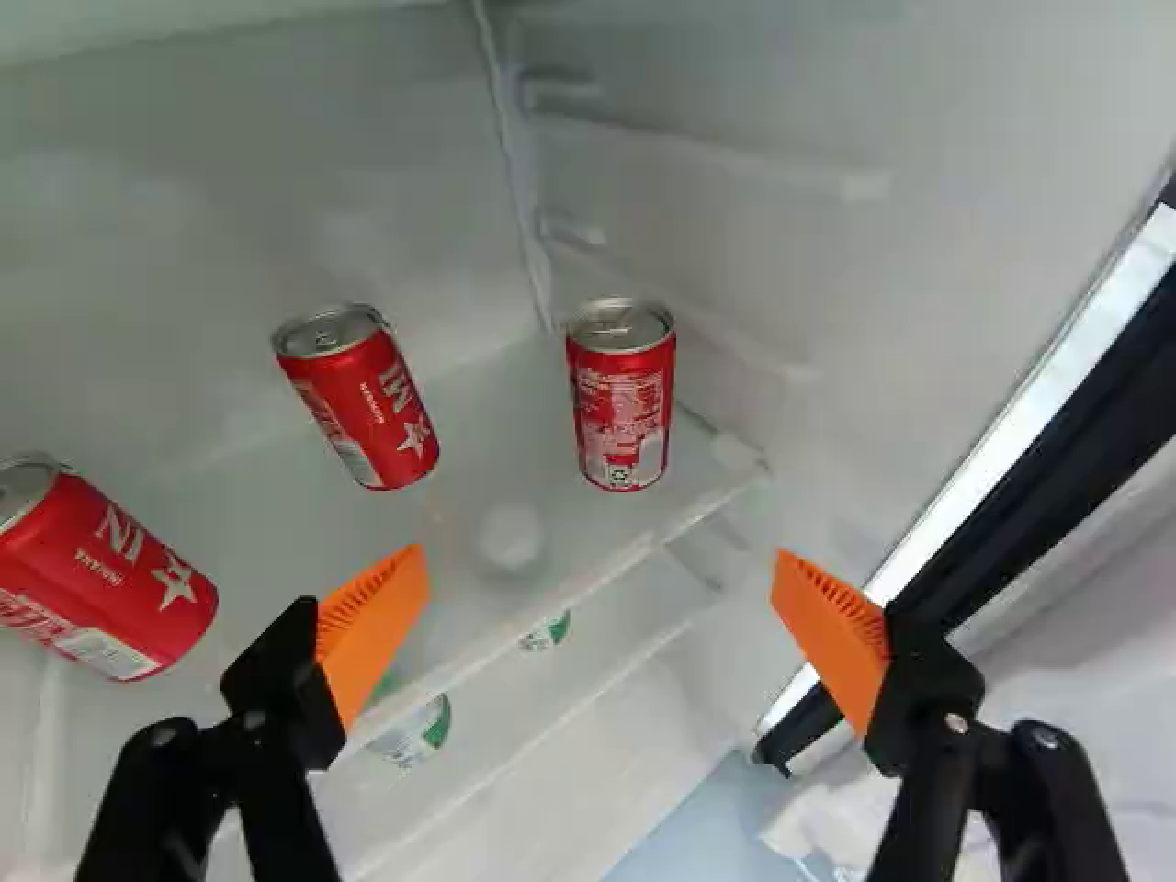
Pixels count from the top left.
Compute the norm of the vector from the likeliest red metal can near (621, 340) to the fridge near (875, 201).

Looks like 4.5 inches.

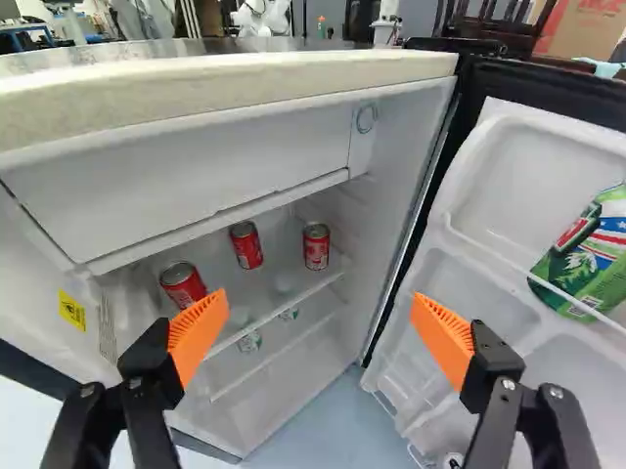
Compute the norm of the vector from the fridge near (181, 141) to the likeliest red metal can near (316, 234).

Looks like 12.2 inches.

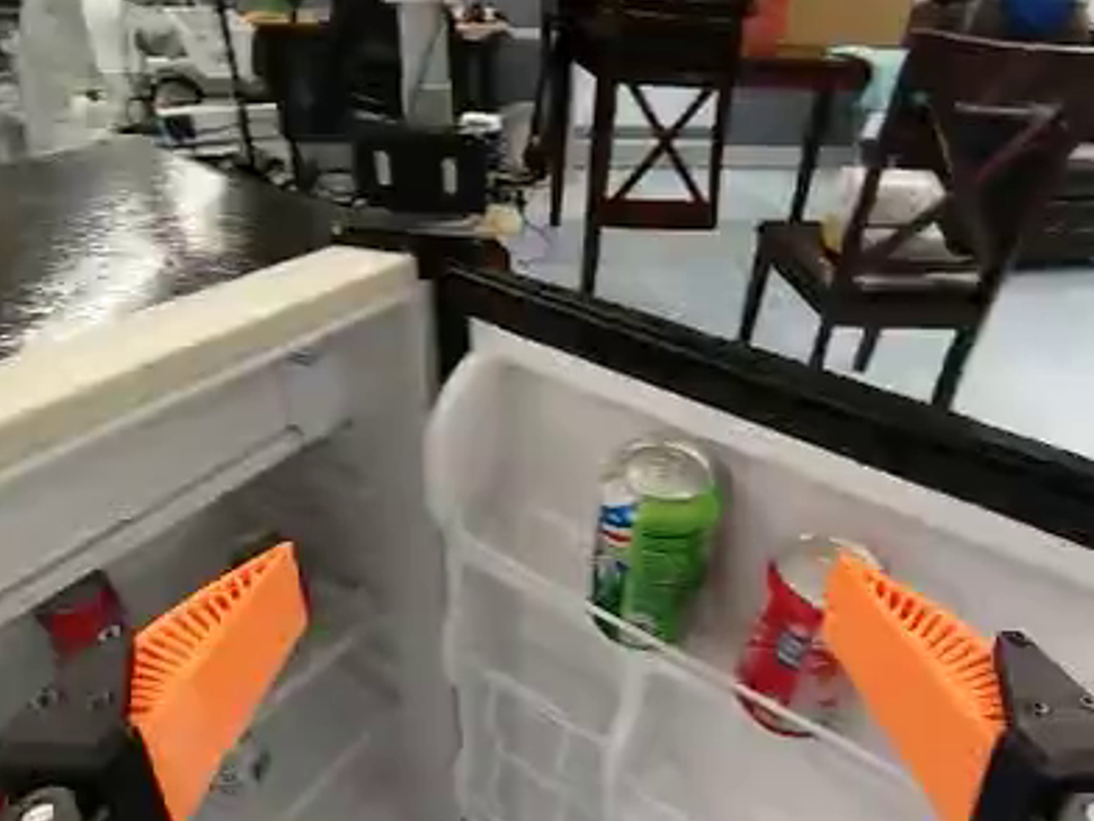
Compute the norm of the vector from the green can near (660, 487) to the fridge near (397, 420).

Looks like 9.9 inches.

